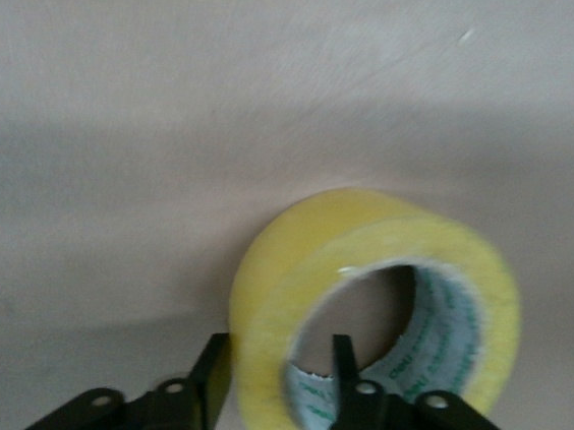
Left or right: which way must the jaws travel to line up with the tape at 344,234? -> right
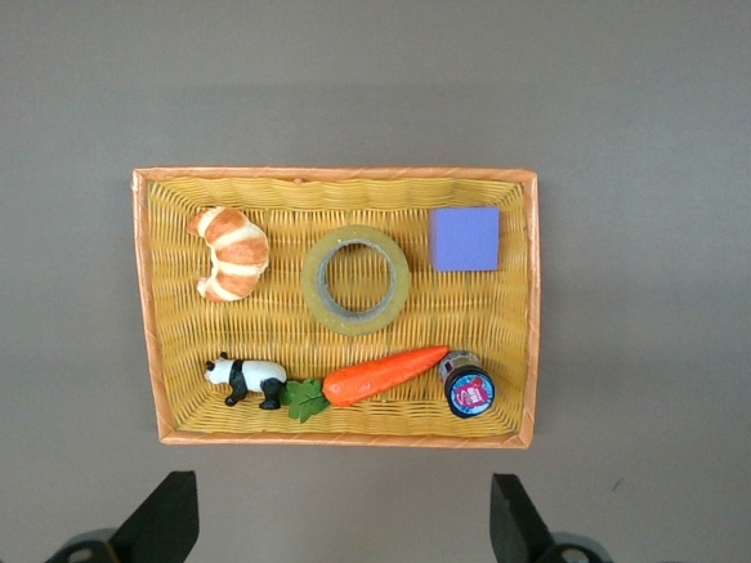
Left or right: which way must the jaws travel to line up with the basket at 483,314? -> right
